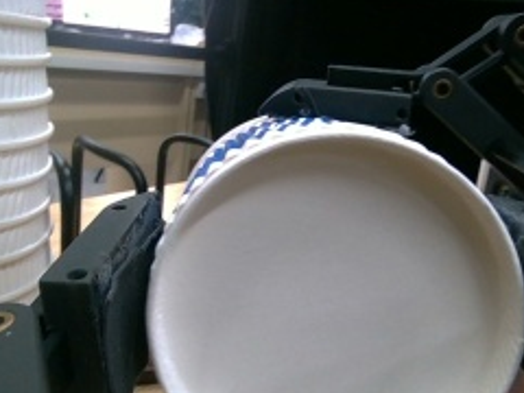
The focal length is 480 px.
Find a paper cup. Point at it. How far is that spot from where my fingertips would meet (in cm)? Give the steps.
Where the fingertips would meet: pixel (308, 250), depth ≈ 11.4 cm
Paper cup: pixel (337, 304), depth ≈ 8.1 cm
Ahead = object depth − fingertip depth = 8.1 − 11.4 = -3.3 cm
Right of the fingertips ≈ 0.2 cm
Down from the fingertips ≈ 0.7 cm
Distance = √(ahead² + right² + down²) = √((-3.3)² + 0.2² + 0.7²) = 3.4 cm
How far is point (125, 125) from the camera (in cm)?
176.9
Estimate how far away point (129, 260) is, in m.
0.08
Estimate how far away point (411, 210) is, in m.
0.08
